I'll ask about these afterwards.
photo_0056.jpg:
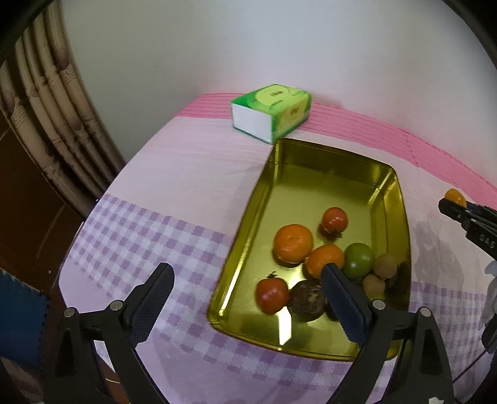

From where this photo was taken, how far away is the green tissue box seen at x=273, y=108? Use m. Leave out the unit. 0.267
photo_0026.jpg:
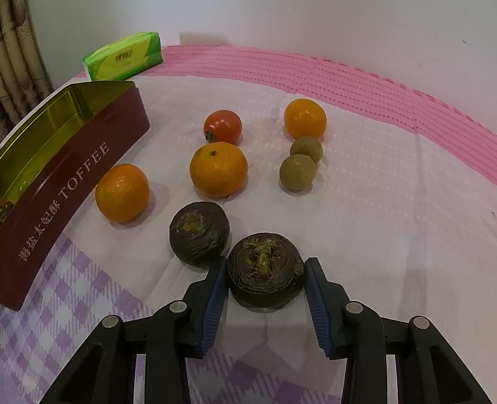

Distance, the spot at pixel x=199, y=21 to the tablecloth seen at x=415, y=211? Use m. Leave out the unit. 0.469
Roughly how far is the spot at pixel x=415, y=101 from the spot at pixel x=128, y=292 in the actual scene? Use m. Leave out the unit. 0.384
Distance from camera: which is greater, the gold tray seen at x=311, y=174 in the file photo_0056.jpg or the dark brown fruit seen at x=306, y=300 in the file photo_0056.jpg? gold tray
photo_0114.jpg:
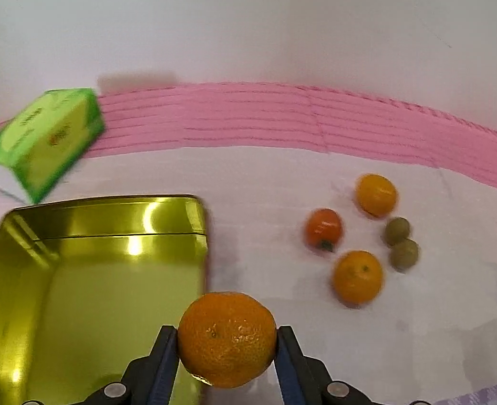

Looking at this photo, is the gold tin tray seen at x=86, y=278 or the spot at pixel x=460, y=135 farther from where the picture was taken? spot at pixel x=460, y=135
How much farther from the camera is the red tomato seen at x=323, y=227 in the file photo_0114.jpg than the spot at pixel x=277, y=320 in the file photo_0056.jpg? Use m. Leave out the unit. 0.048
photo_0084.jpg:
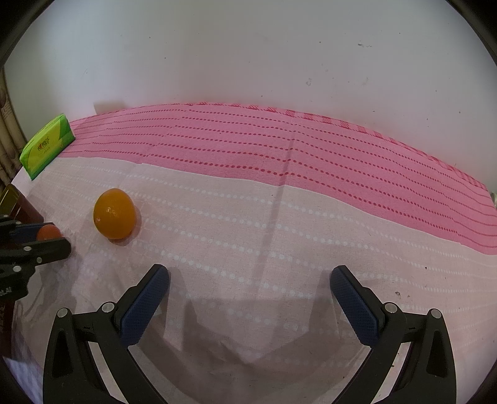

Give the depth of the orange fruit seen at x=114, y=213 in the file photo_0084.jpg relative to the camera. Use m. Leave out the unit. 0.106
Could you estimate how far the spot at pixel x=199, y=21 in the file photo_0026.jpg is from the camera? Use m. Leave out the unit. 0.345
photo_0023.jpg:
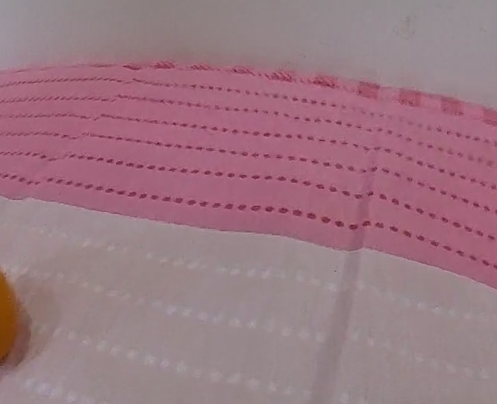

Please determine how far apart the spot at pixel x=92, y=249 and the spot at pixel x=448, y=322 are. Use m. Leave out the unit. 0.128
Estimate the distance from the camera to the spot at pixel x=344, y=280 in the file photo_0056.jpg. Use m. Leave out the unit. 0.086
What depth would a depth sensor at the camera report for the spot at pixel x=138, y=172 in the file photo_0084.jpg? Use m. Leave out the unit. 0.166
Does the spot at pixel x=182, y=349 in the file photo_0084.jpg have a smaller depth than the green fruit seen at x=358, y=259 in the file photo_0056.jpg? Yes
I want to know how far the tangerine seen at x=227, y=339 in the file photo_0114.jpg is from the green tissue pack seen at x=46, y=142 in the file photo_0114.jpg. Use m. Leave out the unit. 0.267
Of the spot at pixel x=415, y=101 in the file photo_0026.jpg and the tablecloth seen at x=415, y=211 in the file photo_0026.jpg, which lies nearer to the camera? tablecloth seen at x=415, y=211 in the file photo_0026.jpg
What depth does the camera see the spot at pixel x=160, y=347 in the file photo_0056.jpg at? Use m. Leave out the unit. 0.148
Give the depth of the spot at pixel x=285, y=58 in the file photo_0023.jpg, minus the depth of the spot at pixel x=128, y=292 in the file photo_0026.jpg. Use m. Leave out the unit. 0.163
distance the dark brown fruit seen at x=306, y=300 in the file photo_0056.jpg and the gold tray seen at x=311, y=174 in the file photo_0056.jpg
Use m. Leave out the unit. 0.178
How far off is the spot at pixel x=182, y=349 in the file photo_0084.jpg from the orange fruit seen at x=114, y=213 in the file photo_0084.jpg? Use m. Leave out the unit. 0.096
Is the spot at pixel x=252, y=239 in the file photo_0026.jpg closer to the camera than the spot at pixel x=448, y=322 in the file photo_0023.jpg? Yes
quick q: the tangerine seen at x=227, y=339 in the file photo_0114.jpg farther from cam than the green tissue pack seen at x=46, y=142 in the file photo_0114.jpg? No
